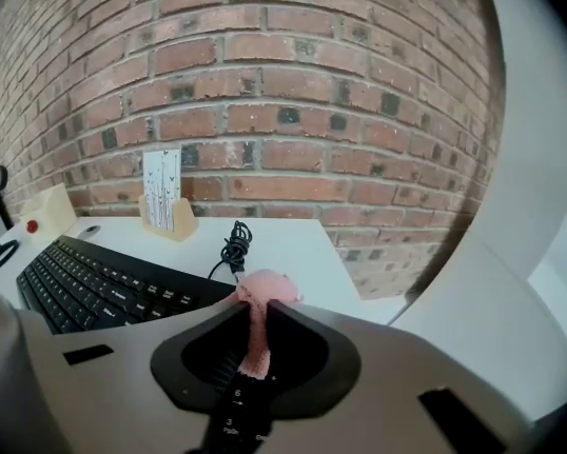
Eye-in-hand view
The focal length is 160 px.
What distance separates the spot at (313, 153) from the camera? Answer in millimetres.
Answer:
263 millimetres
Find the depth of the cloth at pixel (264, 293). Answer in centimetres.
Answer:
10.5 centimetres
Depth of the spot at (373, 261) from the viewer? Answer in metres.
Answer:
0.445 metres
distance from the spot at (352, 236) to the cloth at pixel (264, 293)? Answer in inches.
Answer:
12.9 inches
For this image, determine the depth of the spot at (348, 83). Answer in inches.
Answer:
8.0 inches
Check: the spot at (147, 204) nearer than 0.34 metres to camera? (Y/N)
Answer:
Y
